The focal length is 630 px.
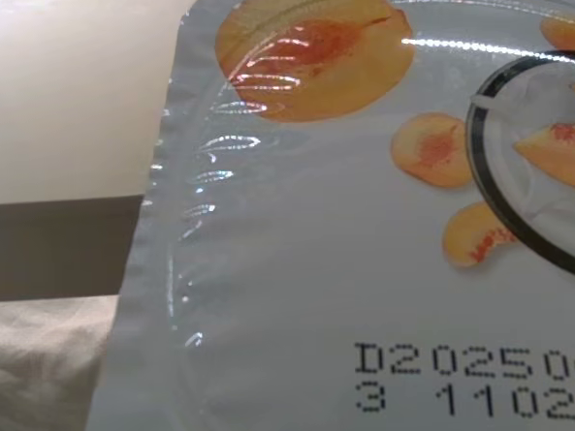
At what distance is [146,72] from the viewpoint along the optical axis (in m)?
0.553

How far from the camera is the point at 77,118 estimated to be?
0.503m

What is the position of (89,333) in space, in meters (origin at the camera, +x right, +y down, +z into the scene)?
(-0.224, 0.136, 0.746)

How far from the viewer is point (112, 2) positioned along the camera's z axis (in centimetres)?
67.8

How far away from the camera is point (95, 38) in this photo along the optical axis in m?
0.614

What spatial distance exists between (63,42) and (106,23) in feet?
0.153

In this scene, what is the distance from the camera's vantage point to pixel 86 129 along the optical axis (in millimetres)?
492

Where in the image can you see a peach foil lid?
[472, 279]

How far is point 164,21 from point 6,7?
18.5 centimetres

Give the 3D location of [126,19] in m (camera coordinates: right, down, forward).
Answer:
(-0.154, -0.189, 0.640)

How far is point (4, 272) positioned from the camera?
18.71 inches

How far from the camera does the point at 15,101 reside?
0.534m

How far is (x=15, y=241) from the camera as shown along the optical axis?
1.490 feet
